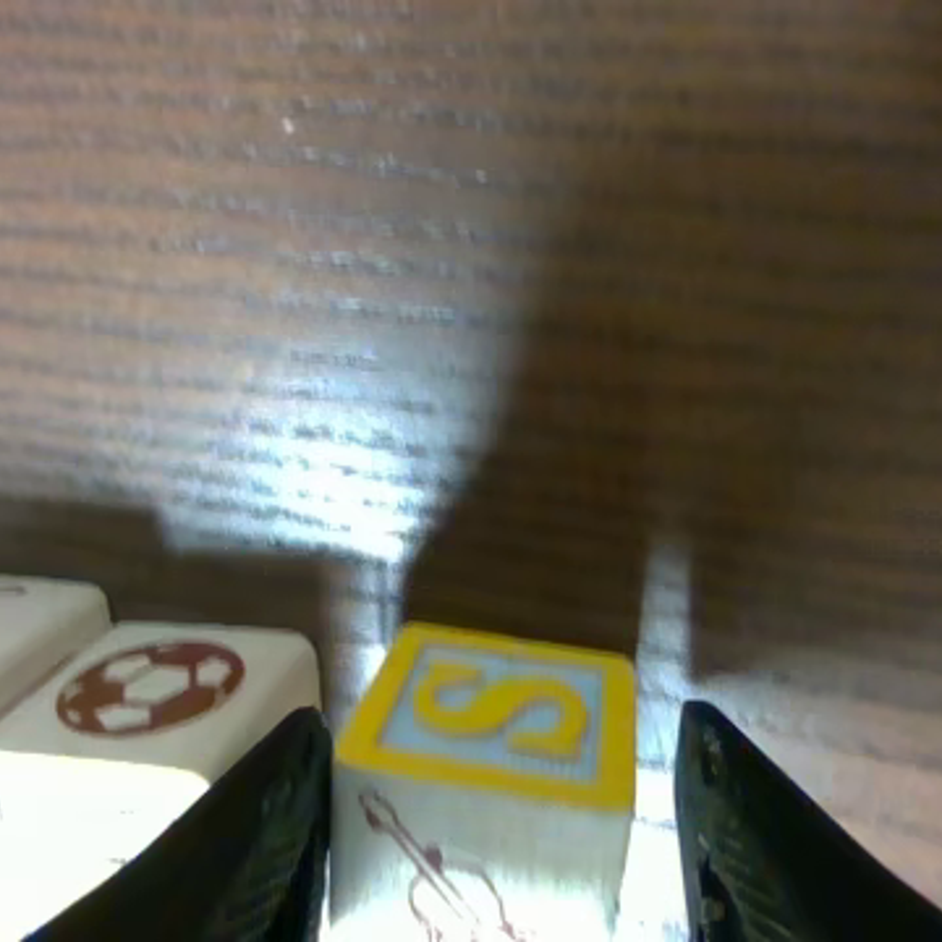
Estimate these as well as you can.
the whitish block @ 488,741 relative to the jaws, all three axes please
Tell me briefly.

Move the gripper 0.0 in to the right, 0.4 in up and 0.2 in back.

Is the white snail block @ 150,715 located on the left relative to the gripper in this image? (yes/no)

Yes

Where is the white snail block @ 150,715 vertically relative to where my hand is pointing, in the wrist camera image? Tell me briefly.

It's 0.2 in up.

